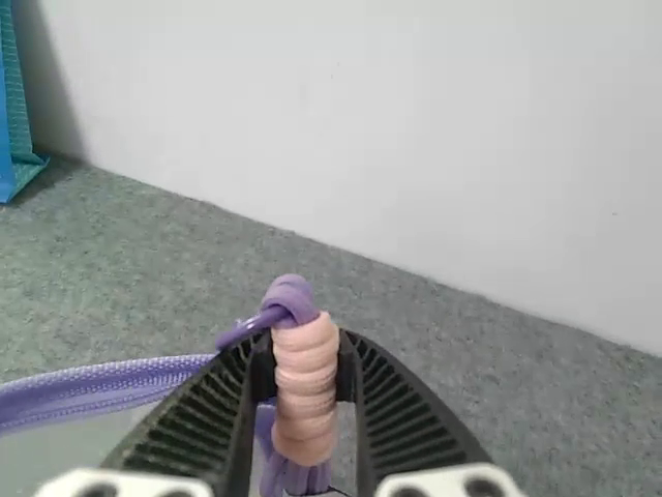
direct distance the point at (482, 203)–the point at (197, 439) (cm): 40.8
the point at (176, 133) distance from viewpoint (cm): 53.3
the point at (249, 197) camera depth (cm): 54.9
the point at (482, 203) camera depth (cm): 44.9
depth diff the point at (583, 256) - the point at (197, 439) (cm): 35.6
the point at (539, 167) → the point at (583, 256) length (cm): 10.4
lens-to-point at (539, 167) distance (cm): 40.5
